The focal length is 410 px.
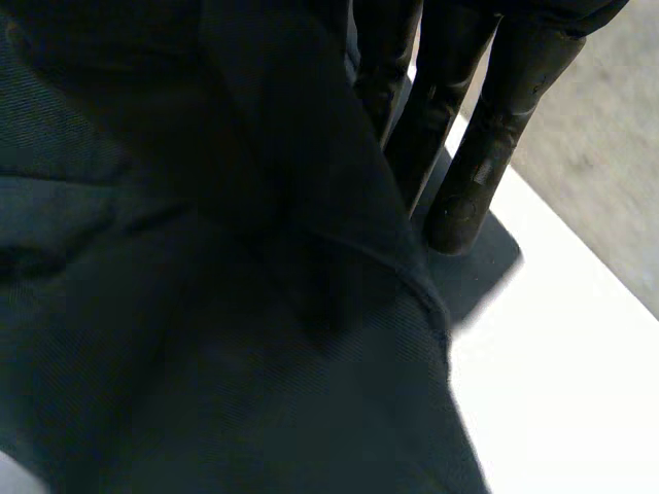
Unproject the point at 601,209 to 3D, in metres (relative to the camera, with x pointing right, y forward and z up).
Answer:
(0.398, 0.579, 0.049)

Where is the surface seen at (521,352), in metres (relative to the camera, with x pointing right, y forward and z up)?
(0.151, 0.311, -0.084)

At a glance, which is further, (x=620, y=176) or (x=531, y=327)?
(x=620, y=176)

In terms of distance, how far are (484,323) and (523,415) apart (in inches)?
2.68

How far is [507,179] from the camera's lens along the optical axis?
58.9cm

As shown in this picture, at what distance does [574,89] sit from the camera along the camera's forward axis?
574 mm

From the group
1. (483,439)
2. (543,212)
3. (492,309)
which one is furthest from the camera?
(543,212)

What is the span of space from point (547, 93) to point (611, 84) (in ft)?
0.257

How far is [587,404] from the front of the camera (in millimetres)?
317

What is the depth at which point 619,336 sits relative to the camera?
437 mm

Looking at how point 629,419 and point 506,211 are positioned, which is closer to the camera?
point 629,419

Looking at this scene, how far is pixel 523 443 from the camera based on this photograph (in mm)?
251

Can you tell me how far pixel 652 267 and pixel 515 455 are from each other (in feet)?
1.546

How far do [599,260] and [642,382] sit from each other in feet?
0.739

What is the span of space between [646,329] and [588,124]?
0.944 feet

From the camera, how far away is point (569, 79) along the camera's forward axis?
57.5cm

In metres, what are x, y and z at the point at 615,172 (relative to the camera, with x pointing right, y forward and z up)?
(0.404, 0.561, 0.100)

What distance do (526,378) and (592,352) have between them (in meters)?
0.133

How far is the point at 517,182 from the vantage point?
2.001ft

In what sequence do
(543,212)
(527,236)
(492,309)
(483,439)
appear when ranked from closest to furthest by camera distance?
(483,439)
(492,309)
(527,236)
(543,212)

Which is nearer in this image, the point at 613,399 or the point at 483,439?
the point at 483,439

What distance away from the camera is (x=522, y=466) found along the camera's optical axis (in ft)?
0.779

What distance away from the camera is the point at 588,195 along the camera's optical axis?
1.927 ft
